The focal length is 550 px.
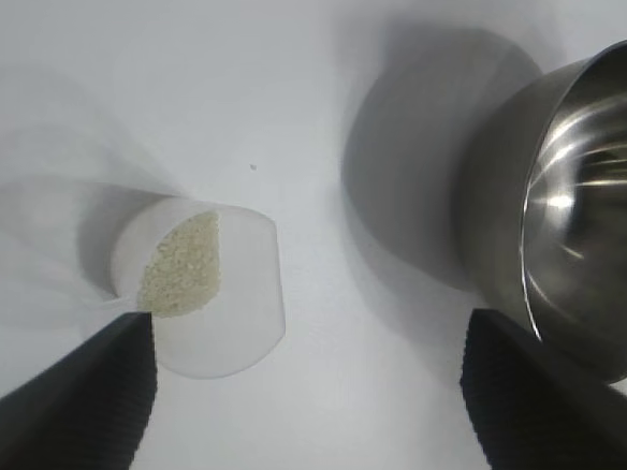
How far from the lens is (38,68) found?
25.4 cm

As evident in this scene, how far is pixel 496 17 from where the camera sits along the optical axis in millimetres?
392

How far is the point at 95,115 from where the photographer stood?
0.27m

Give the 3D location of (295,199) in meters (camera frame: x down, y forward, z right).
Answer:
(-0.022, 0.334, -0.011)

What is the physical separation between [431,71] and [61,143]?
0.23 metres

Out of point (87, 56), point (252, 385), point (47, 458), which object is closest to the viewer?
point (47, 458)

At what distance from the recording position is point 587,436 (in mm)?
76

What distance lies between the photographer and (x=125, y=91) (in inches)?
10.84

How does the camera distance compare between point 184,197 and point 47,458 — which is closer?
point 47,458

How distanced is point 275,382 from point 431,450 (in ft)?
0.52

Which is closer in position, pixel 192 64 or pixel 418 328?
pixel 192 64

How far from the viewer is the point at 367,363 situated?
1.258ft

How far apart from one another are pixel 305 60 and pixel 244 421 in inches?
8.64

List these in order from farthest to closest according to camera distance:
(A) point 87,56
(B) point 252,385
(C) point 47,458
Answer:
(B) point 252,385 → (A) point 87,56 → (C) point 47,458

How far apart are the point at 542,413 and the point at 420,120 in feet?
0.98

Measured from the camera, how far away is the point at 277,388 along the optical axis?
0.35 m

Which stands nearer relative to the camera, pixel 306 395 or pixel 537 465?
pixel 537 465

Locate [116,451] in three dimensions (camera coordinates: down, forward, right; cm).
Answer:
(4.0, 10.4, -3.6)

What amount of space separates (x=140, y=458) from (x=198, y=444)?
0.03 m

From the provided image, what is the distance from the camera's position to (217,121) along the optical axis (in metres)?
0.30

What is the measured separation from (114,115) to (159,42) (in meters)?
0.04

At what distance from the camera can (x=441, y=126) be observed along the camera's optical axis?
1.247 ft

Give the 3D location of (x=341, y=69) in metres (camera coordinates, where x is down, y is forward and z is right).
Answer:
(-0.102, 0.339, 0.017)
